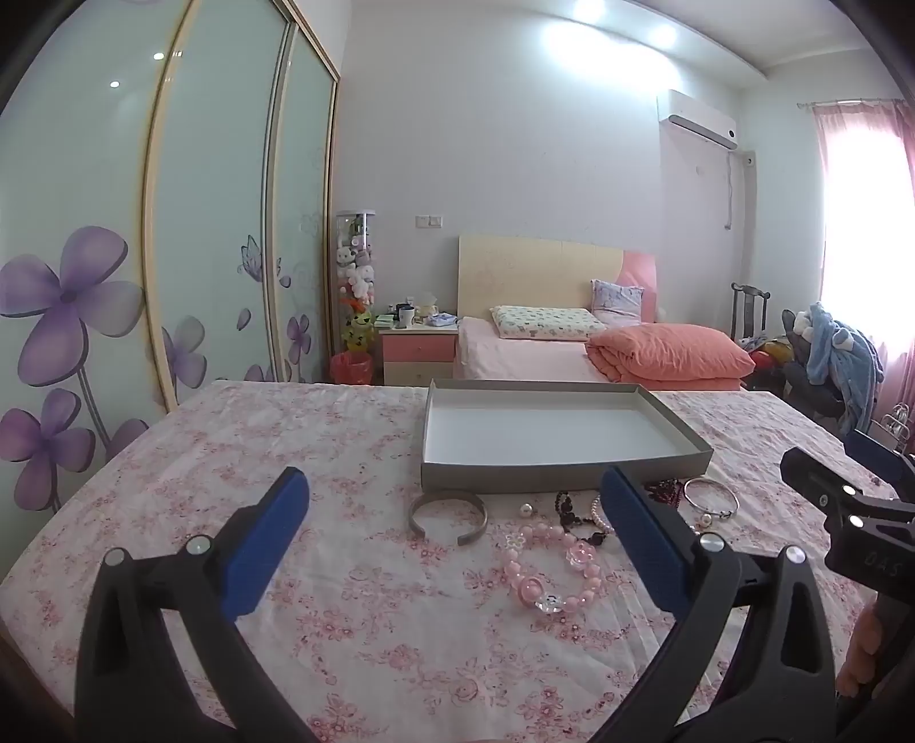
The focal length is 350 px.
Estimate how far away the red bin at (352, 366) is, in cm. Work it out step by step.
True size ~ 26.5 cm
Edges: (329, 367), (373, 367)
Size in pixels = 373 - 329 = 44 px
Depth = focal length * true size / size in pixels = 350 * 26.5 / 44 = 210.8 cm
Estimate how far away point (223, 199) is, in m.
0.96
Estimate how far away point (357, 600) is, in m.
0.20
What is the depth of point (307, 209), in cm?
174.7
